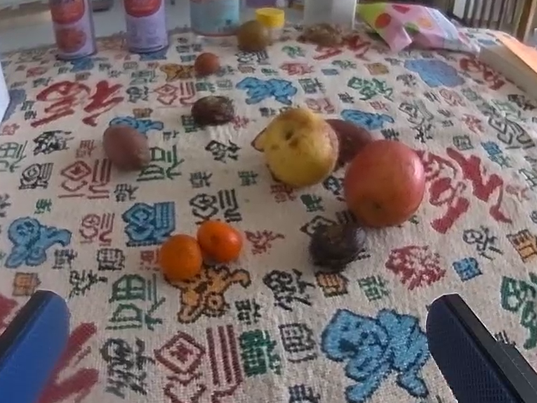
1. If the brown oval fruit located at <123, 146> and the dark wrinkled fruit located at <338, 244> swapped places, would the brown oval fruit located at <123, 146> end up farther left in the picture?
no
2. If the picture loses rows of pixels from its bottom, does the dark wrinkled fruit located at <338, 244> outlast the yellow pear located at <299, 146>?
no
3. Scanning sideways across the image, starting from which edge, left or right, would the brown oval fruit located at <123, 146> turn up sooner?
left
